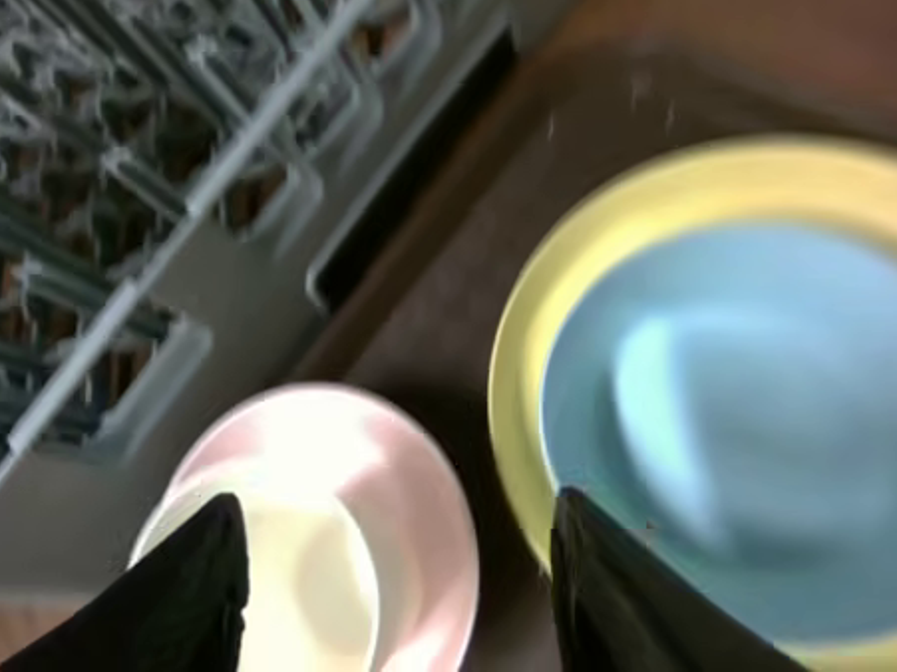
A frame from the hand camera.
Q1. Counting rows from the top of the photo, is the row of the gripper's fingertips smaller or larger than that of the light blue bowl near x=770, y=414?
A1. larger

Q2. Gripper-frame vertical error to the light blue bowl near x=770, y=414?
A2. down by 0.052 m

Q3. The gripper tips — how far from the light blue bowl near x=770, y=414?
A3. 0.182 m

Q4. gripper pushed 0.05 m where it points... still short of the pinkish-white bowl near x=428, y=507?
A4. yes

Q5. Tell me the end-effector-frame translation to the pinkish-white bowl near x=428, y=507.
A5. right by 0.014 m, down by 0.077 m, forward by 0.095 m

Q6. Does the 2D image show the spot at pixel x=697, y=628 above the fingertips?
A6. no

